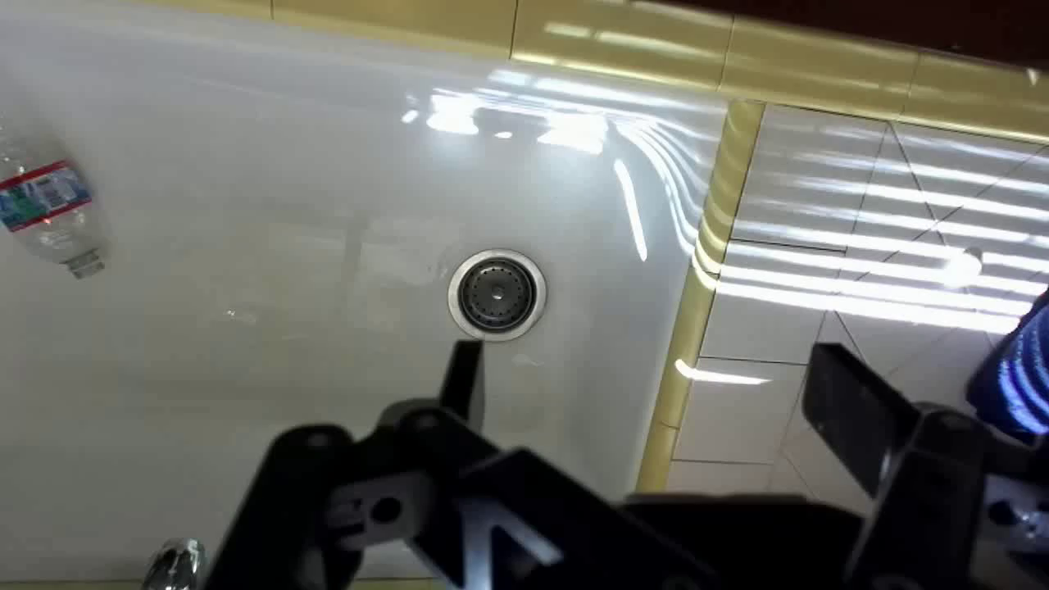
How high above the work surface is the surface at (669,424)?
Relative to the work surface, the height of the surface at (669,424) is 0.000 m.
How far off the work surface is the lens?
The lens's height over the work surface is 0.459 m.
